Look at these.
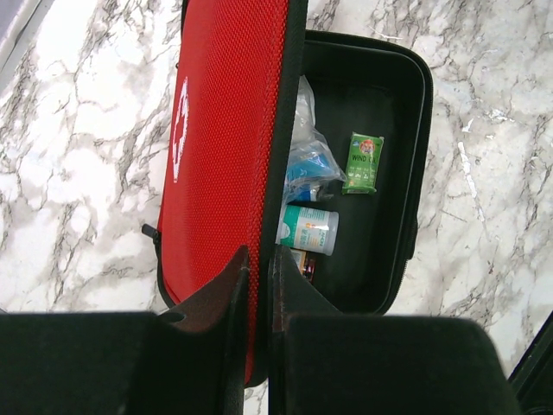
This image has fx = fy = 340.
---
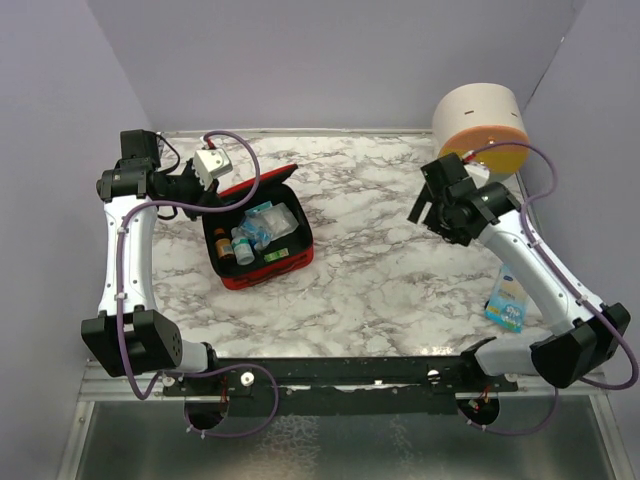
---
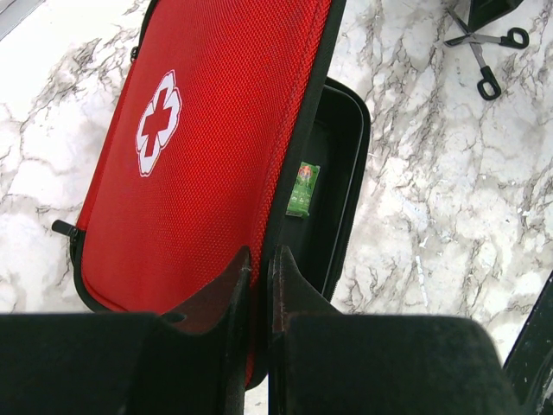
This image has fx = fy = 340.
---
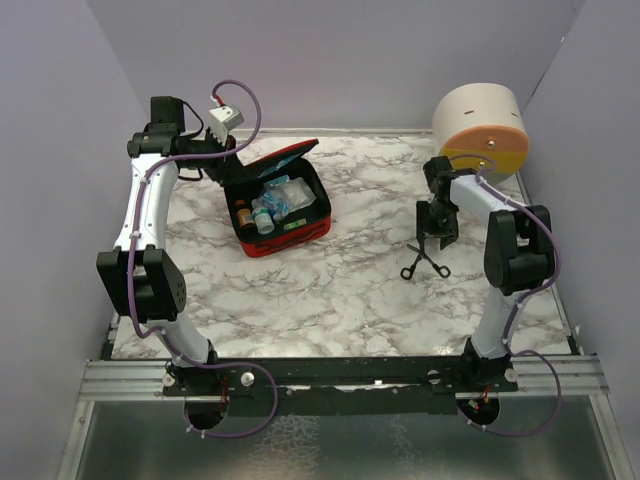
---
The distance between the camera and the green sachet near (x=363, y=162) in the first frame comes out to 13.8 inches.
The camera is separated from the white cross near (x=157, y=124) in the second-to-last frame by 7.8 inches.
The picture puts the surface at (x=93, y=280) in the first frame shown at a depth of 16.5 inches.
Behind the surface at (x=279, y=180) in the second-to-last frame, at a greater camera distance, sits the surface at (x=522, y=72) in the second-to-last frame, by 13.9 inches.
